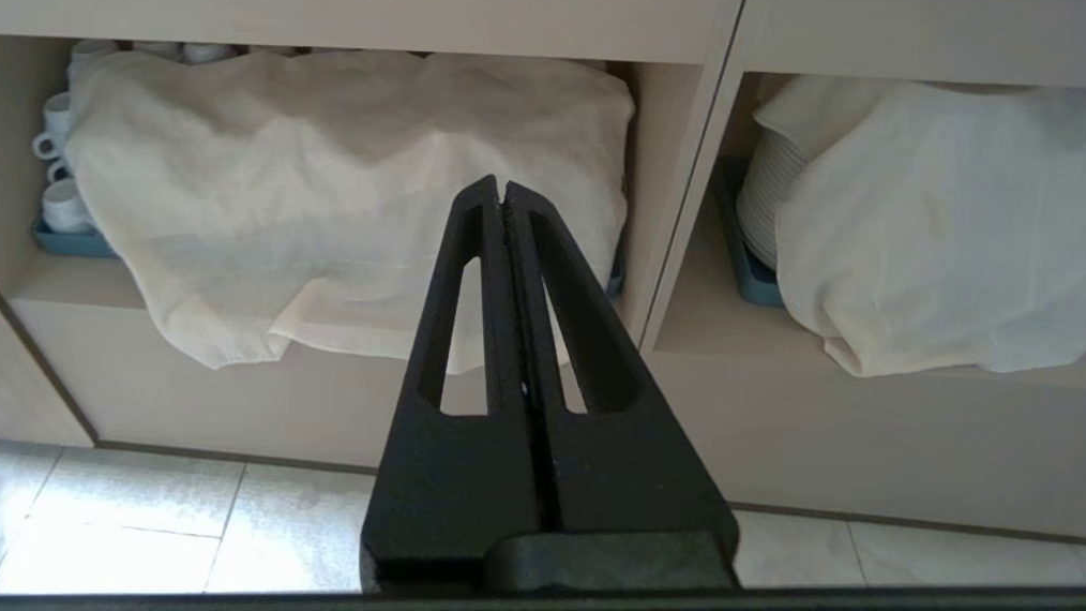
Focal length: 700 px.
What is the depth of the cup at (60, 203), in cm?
93.3
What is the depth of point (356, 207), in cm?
84.6
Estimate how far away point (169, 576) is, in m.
1.035
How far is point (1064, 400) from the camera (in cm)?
83.1
